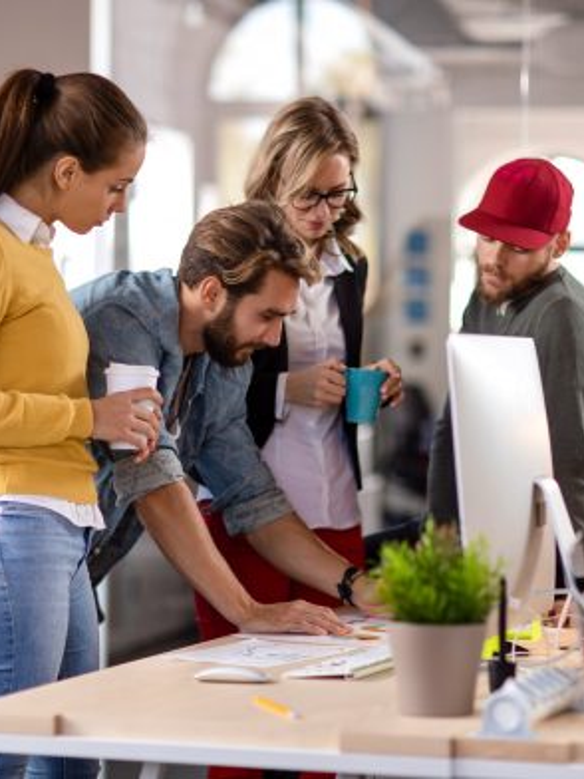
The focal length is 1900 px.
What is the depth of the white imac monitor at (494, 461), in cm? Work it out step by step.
Edges: (492, 337), (517, 625)
Actual span parallel to the image plane ≈ 39.0 cm
Span in pixels = √((517 - 492)² + (625 - 337)²) = 289 px
Depth = focal length · actual span / span in pixels = 1900 · 39.0 / 289 = 256.4 cm
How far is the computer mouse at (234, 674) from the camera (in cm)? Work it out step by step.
Edges: (195, 674), (273, 677)
Actual span parallel to the image plane ≈ 10.3 cm
Span in pixels = √((273 - 195)² + (677 - 674)²) = 78 px
Depth = focal length · actual span / span in pixels = 1900 · 10.3 / 78 = 250.9 cm
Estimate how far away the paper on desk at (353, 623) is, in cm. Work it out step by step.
Edges: (234, 637), (387, 636)
Actual span parallel to the image plane ≈ 23.8 cm
Span in pixels = √((387 - 234)² + (637 - 636)²) = 153 px
Depth = focal length · actual span / span in pixels = 1900 · 23.8 / 153 = 295.6 cm
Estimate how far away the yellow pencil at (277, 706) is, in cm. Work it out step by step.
Edges: (253, 698), (297, 717)
Actual span parallel to the image plane ≈ 5.8 cm
Span in pixels = √((297 - 253)² + (717 - 698)²) = 48 px
Depth = focal length · actual span / span in pixels = 1900 · 5.8 / 48 = 229.6 cm
